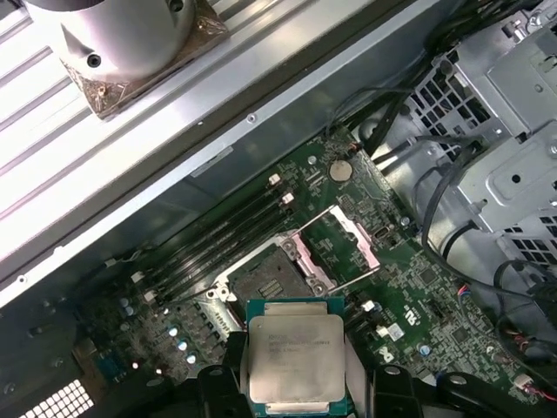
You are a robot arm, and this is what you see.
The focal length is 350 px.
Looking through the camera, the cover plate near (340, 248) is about 312mm away.
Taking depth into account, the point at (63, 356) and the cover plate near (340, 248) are 235mm apart.
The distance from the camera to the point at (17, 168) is 350mm.
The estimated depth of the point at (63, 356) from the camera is 252mm.
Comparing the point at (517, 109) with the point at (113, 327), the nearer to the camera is the point at (517, 109).
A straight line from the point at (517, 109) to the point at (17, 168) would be 447mm long.
